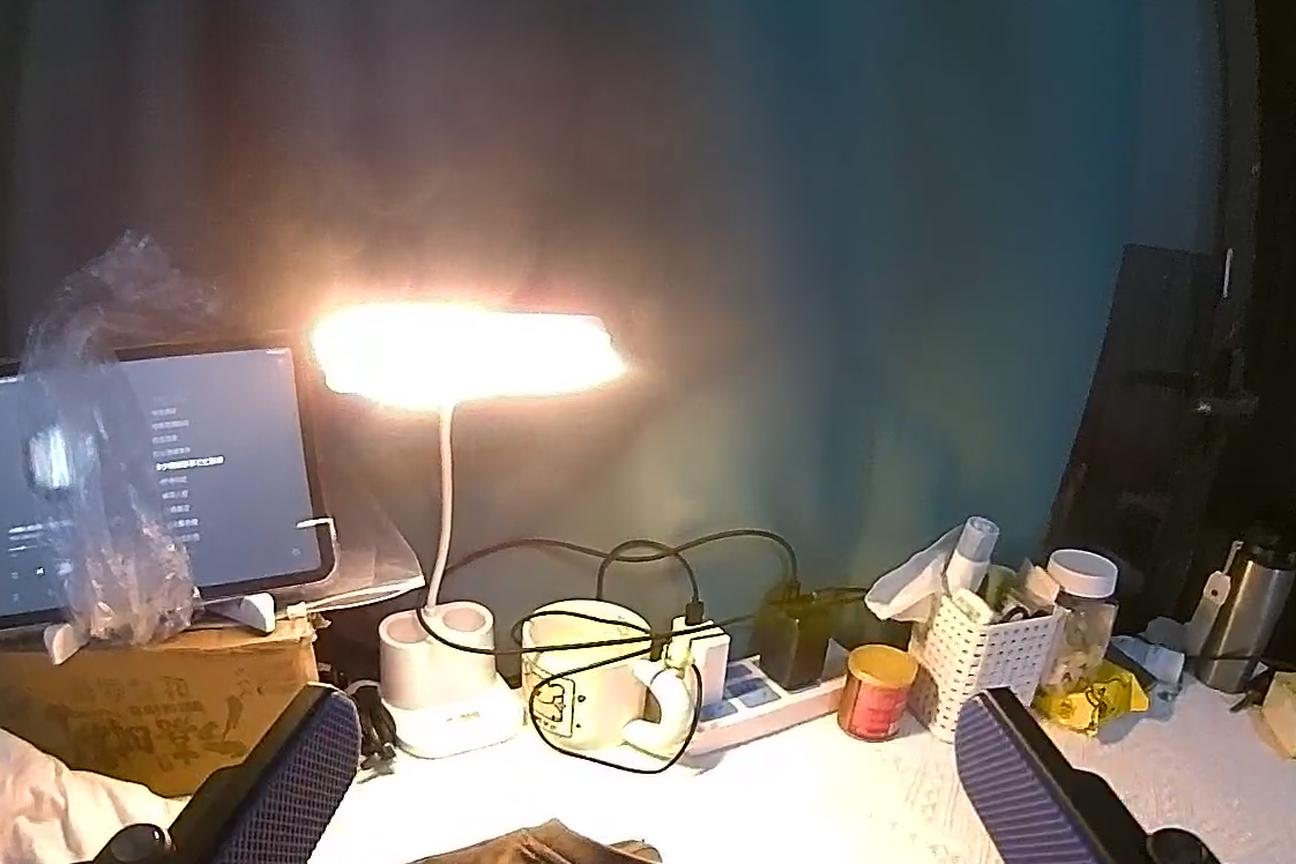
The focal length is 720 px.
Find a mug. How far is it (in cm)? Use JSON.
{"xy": [596, 676], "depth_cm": 49.0}
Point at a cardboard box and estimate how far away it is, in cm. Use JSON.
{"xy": [134, 710], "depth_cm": 33.8}
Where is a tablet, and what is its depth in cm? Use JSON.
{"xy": [146, 479], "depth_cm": 35.2}
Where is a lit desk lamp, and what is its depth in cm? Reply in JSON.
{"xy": [469, 358], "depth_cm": 38.4}
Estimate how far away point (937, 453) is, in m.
0.53
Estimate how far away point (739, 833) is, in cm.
43.7
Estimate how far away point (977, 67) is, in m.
0.39
